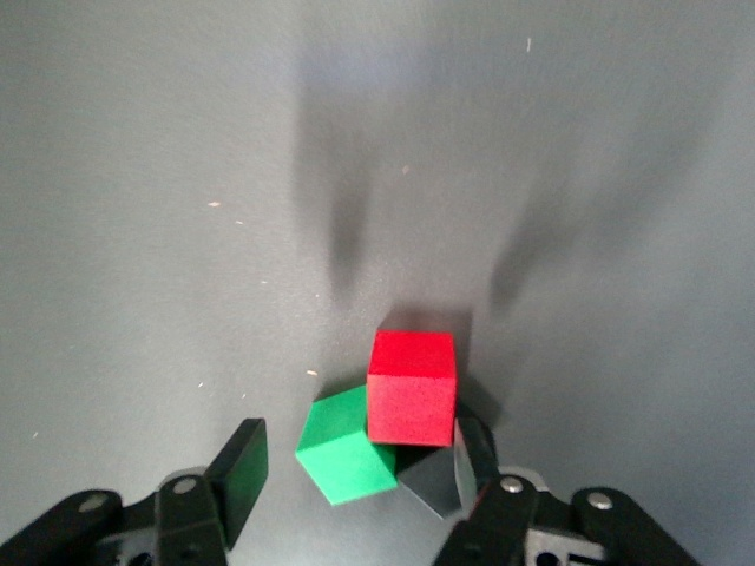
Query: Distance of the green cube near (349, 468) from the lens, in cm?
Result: 18.0 centimeters
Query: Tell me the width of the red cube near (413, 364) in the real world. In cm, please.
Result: 3.2 centimeters
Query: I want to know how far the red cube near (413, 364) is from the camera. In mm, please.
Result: 173 millimeters
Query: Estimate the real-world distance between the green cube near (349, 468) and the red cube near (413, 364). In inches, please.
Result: 2.0 inches
